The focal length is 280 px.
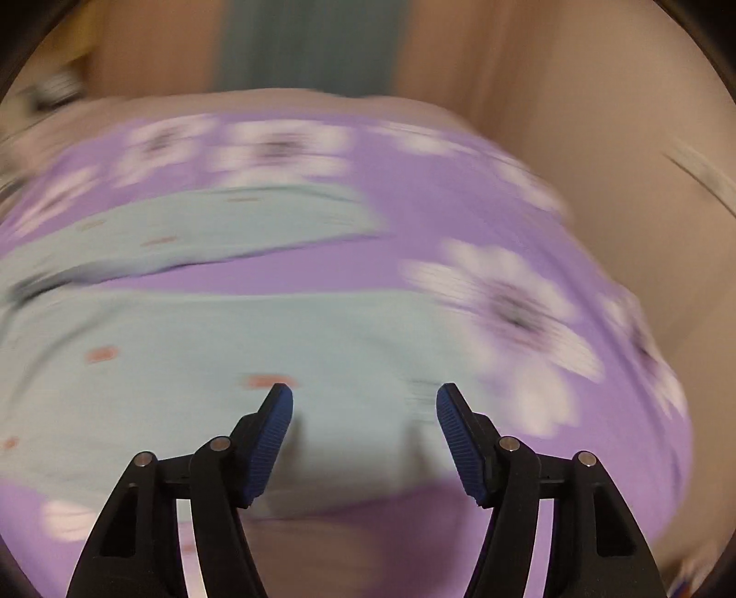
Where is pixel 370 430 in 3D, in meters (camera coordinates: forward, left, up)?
(0.173, -0.001, -0.074)

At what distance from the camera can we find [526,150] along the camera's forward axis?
1.060 metres

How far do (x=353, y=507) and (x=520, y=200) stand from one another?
58.0 cm

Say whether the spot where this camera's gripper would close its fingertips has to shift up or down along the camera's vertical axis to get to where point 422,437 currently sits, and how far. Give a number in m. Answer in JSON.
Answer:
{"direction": "down", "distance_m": 0.044}

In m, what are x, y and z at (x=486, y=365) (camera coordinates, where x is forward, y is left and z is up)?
(0.226, -0.102, -0.043)

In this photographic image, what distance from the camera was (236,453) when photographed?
70 millimetres

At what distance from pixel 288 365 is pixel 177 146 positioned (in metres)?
0.532

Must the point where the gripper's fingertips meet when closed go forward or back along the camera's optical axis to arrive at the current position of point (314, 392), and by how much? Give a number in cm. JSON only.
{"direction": "forward", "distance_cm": 5.5}

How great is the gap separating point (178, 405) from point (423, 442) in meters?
0.168

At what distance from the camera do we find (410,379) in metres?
0.204

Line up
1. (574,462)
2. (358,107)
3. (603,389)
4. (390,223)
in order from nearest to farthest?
(574,462) → (603,389) → (390,223) → (358,107)

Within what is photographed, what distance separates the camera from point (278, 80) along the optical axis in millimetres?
880

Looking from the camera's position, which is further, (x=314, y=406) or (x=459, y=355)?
(x=459, y=355)

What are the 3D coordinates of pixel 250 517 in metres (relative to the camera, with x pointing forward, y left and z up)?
(0.120, 0.066, -0.113)

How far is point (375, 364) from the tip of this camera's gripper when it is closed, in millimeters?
80

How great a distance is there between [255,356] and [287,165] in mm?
362

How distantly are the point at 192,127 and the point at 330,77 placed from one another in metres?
0.833

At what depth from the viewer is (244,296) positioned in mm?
233

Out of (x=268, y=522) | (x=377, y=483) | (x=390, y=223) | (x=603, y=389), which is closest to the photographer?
(x=268, y=522)

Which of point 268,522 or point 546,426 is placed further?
point 546,426

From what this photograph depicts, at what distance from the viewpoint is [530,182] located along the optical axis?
1.736 feet

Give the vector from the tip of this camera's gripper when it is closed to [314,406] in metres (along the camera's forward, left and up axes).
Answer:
(0.048, 0.036, -0.023)

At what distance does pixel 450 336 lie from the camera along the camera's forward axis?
0.793 feet

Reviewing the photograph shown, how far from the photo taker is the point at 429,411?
0.618 feet

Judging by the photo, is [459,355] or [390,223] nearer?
[459,355]

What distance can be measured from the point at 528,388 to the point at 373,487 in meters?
0.159

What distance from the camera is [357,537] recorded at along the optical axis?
124mm
